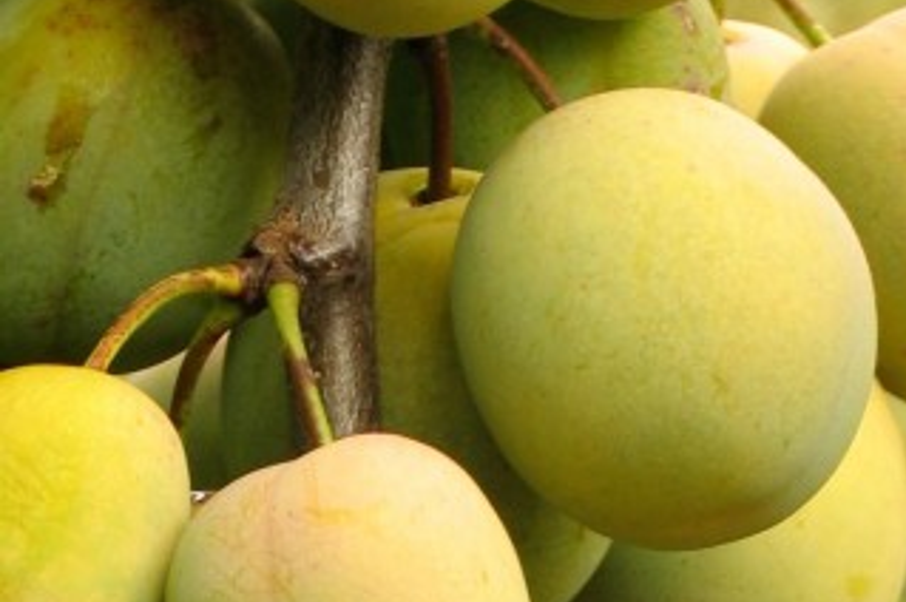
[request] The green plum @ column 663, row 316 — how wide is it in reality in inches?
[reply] about 1.6 inches
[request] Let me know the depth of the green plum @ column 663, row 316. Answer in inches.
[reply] about 14.8 inches
